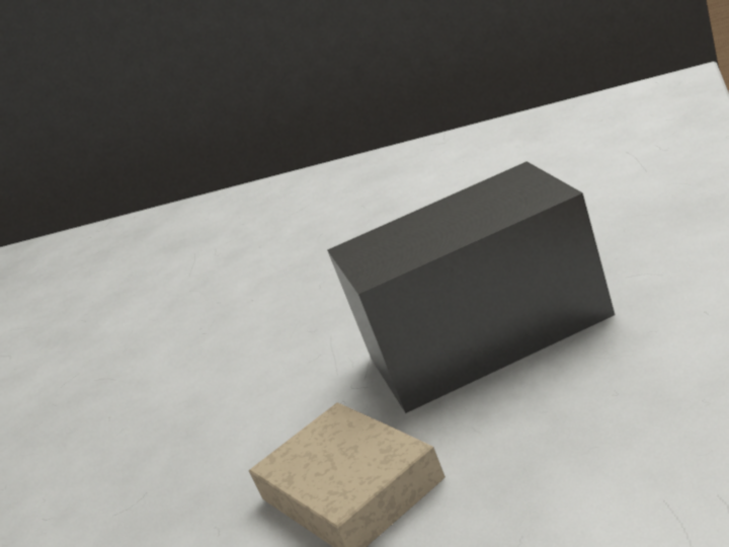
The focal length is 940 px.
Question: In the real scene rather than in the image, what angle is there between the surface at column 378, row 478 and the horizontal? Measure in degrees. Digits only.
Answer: 0

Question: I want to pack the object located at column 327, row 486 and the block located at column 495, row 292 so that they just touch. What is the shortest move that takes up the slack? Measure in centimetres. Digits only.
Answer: 2.5

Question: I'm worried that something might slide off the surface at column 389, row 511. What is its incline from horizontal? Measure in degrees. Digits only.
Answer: 90

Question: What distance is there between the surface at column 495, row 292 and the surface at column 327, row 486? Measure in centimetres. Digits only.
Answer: 13.5

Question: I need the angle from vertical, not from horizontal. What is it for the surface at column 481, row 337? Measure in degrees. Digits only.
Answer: 0

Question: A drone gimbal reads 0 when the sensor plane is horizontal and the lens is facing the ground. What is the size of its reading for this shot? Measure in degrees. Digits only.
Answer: 65

